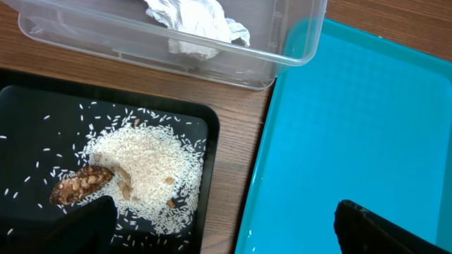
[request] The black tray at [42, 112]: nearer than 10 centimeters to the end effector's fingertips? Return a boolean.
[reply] false
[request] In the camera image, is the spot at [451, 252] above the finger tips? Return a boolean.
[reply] false
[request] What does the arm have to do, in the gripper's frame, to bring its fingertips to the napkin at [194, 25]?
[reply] left by 3.7 centimeters / up by 6.2 centimeters / forward by 22.1 centimeters
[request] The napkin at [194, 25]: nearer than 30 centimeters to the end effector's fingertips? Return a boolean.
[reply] true
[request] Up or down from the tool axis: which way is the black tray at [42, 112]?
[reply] down
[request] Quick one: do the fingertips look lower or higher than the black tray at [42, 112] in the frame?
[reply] lower
